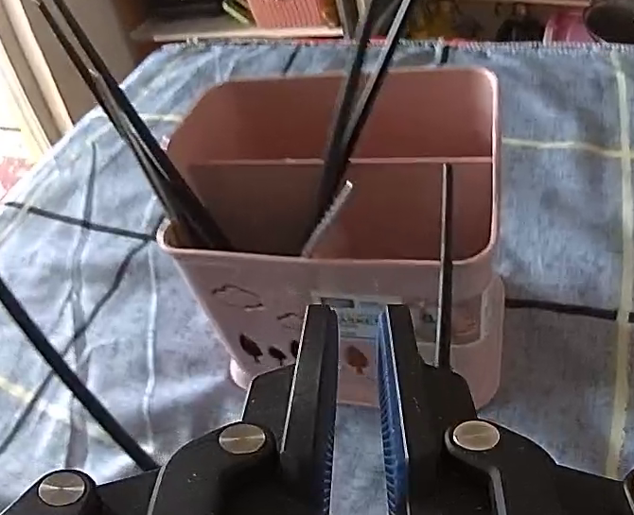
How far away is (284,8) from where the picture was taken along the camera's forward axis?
1.312 metres

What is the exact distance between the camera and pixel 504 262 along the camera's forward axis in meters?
0.343

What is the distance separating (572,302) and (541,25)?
4.383ft

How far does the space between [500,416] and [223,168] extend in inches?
7.13

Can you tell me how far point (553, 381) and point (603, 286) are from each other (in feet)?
0.232

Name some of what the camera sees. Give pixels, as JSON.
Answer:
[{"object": "black chopstick", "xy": [444, 263]}]

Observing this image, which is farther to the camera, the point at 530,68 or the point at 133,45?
the point at 133,45

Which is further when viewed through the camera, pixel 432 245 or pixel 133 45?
pixel 133 45

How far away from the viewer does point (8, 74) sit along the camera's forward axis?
4.566ft

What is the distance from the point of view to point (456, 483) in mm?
78

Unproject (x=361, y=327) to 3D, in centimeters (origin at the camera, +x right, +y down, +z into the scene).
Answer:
(2.0, 3.1, 25.6)

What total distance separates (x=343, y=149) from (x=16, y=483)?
0.890ft

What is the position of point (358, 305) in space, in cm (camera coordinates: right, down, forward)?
(1.7, 2.0, 24.4)

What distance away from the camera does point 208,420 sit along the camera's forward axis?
0.310m

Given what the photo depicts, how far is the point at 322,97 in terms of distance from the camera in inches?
11.19

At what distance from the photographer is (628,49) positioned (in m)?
0.463

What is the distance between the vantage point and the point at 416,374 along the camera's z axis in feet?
0.326

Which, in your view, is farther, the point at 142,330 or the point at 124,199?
the point at 124,199
